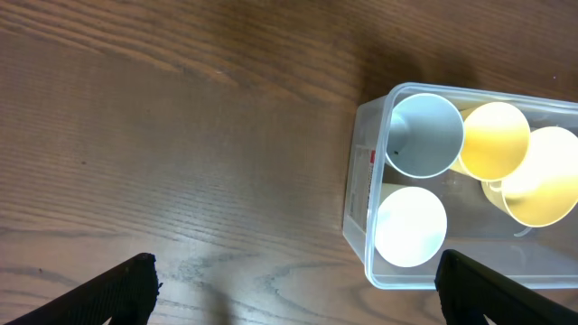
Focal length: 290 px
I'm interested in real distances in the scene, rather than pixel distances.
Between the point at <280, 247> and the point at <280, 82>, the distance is 19 cm.
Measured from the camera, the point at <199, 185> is 32 cm away.
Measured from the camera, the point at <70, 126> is 29 cm away.
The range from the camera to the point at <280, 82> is 32 cm.
